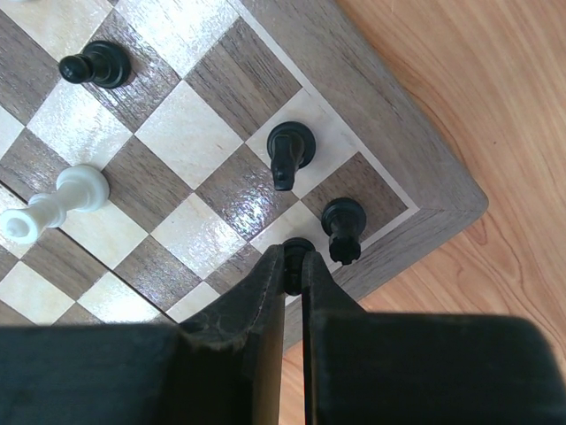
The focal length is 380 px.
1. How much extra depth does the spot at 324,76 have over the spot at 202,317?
~0.049 meters
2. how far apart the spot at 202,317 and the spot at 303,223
~0.080 meters
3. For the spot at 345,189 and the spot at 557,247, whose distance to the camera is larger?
The spot at 557,247
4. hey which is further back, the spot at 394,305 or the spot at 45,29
The spot at 394,305
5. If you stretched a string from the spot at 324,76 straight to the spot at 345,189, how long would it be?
~0.042 meters
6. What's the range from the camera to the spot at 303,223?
~0.155 meters
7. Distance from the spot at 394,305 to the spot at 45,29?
~0.190 meters
